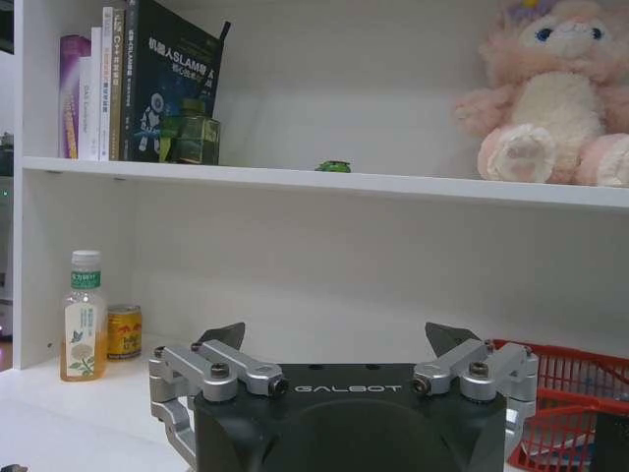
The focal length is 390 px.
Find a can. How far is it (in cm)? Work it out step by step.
Pixel: (125, 330)
Endpoints: (124, 305), (124, 359)
Size in the image = 359 - 305 = 54 px
Real size ≈ 9.5 cm
Depth = focal length * real size / size in the image = 390 * 9.5 / 54 = 68.6 cm
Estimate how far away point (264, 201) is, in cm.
72.9
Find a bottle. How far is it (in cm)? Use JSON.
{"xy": [84, 316], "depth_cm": 59.0}
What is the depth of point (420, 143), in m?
0.638
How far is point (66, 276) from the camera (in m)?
0.682
